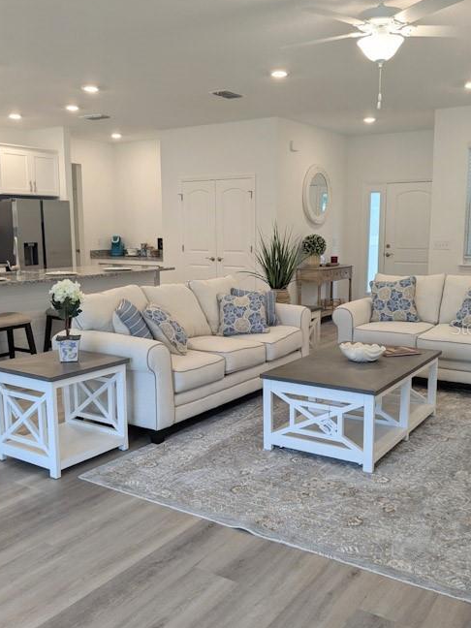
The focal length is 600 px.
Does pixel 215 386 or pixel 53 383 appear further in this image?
pixel 215 386

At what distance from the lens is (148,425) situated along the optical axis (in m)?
3.68

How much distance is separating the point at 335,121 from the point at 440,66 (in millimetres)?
2899

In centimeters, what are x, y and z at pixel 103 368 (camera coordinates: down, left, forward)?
(31, 75, 345)

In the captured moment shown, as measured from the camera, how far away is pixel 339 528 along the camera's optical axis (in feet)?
8.74

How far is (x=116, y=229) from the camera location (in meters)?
10.2

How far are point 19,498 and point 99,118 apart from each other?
574cm

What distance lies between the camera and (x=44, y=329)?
5895mm

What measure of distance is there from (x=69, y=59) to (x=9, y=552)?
3.86 meters

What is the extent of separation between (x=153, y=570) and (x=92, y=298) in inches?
84.2

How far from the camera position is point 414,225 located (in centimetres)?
889

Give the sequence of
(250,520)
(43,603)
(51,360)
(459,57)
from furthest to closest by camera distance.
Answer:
(459,57) > (51,360) > (250,520) > (43,603)

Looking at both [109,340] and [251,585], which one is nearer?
[251,585]

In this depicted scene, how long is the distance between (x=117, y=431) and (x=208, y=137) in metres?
5.44

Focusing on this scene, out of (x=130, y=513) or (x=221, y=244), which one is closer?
(x=130, y=513)

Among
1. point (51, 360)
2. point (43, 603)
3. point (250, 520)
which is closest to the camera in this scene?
point (43, 603)

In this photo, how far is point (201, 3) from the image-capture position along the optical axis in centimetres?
368

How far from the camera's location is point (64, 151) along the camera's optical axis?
831 centimetres

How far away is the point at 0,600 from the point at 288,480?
59.5 inches

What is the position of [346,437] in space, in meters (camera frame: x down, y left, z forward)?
(0.72, -0.65, 3.50)

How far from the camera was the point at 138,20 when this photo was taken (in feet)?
13.1

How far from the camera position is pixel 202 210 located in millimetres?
8304

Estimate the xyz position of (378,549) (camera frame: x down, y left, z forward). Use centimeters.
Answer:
(98, -59, 248)
